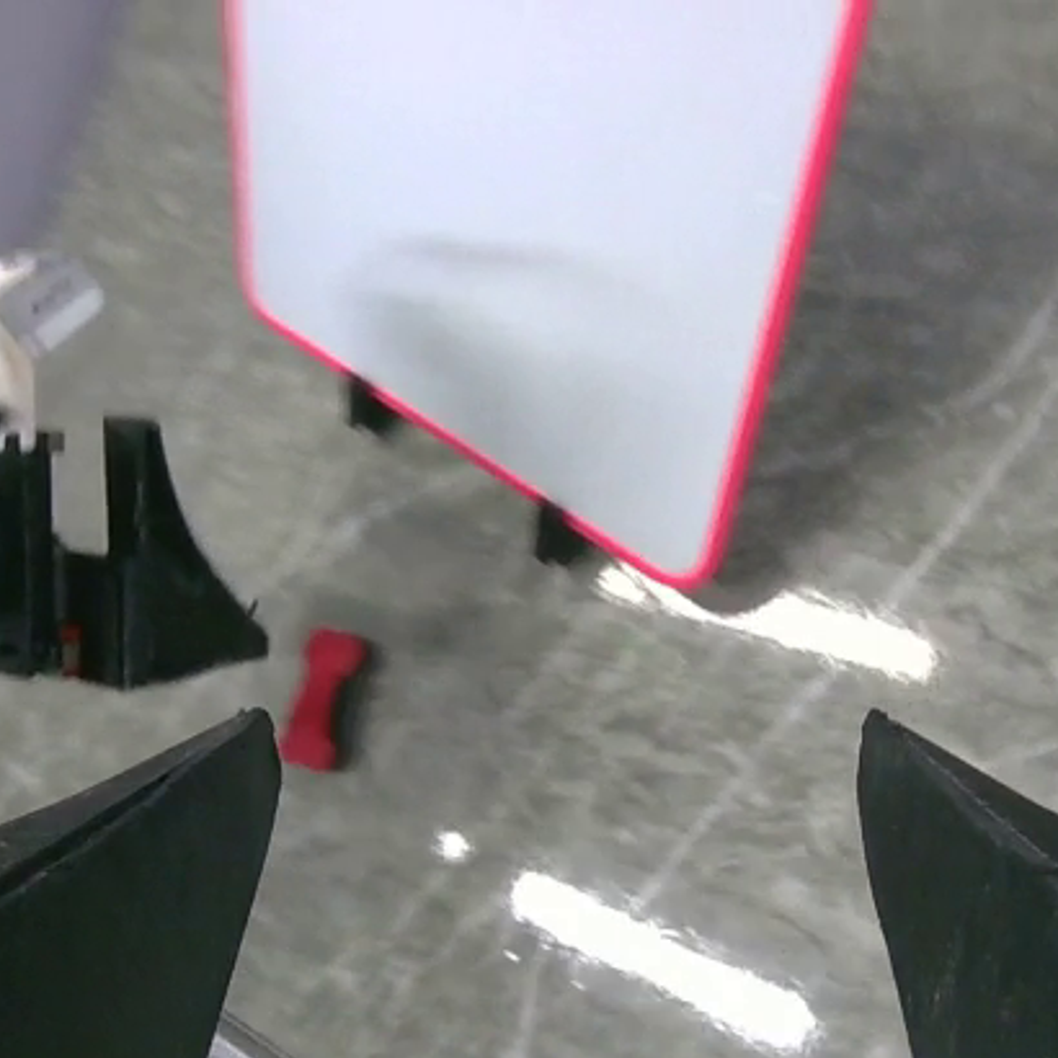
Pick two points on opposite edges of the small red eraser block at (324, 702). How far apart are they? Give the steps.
Physical size ~ 7.0 cm
Endpoints: (307, 768), (342, 633)
Size in pixels = sqrt((342 - 307)**2 + (768 - 633)**2) = 139 px
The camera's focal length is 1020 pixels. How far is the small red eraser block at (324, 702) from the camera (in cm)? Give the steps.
Distance = focal length * physical size / size in pixels = 1020 * 7.0 / 139 = 51.4 cm
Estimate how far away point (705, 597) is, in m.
0.455
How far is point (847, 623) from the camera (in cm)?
42.4
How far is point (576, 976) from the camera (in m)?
0.447
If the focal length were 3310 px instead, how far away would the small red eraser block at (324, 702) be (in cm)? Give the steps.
Distance = focal length * physical size / size in pixels = 3310 * 7.0 / 139 = 166.7 cm
